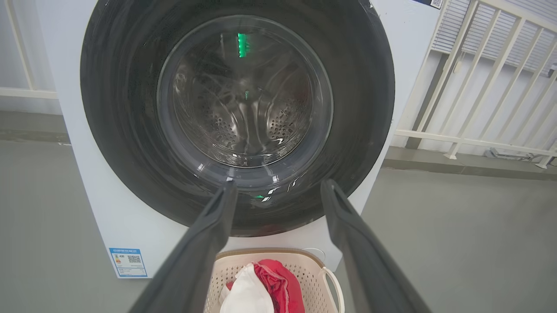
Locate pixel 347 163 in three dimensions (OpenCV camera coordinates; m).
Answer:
(0.141, -0.006, 0.434)

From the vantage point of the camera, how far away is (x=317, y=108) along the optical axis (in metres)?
0.420

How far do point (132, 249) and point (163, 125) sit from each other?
0.987 ft

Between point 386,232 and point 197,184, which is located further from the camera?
point 386,232

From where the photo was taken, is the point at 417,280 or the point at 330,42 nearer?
the point at 330,42

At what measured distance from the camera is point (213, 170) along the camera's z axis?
0.447m

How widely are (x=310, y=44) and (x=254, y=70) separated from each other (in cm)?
10.7

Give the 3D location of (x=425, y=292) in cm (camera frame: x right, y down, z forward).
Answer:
(48.9, 42.1, 68.5)

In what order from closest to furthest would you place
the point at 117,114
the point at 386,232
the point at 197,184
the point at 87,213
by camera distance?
1. the point at 117,114
2. the point at 197,184
3. the point at 87,213
4. the point at 386,232

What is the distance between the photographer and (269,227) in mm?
461

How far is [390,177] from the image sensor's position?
4.551 ft

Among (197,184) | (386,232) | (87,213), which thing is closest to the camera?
(197,184)

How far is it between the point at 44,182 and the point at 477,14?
2087 millimetres

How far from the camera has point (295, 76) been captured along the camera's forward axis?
398 millimetres

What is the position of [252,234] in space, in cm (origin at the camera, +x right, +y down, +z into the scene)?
(-5.9, 14.7, 45.7)

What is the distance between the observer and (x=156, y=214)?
41.9cm

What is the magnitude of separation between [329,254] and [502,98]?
5.029 ft

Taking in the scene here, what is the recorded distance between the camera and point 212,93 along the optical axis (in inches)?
15.63

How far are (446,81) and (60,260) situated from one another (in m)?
1.924

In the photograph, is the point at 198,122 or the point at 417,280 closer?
the point at 198,122

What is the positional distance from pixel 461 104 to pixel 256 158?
1.531 meters

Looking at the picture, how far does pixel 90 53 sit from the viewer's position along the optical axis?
0.252 meters

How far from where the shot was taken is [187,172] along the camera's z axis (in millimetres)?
417
